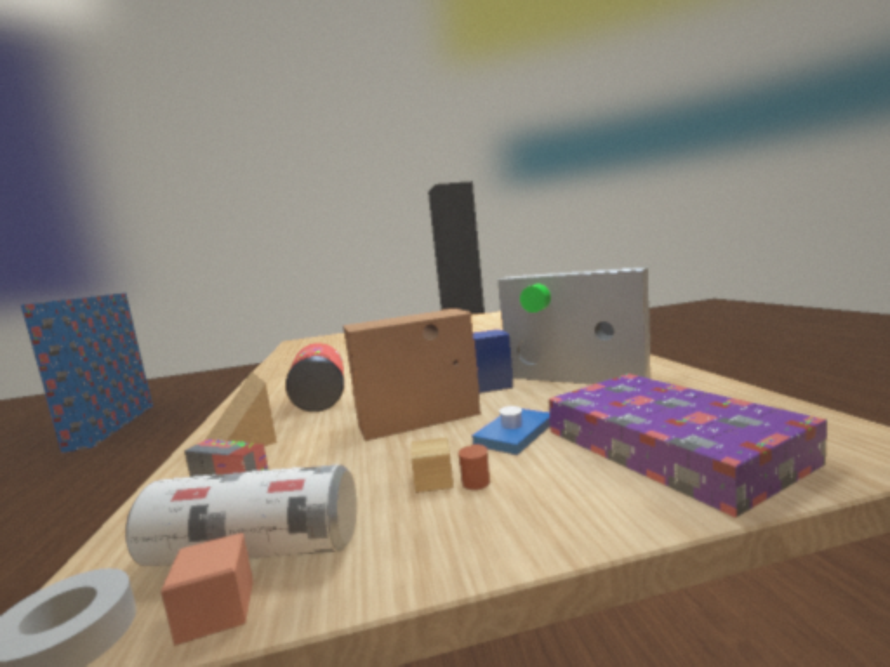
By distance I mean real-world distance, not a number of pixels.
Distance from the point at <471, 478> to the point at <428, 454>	38 mm
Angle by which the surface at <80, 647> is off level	90°
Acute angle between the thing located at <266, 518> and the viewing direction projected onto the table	87°
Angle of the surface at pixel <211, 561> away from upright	90°
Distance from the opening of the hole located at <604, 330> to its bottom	29 mm
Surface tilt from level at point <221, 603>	90°
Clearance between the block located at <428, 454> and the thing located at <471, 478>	6 mm
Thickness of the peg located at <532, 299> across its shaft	34 mm
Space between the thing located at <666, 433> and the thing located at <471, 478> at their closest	94 mm
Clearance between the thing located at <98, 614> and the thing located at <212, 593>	28 mm
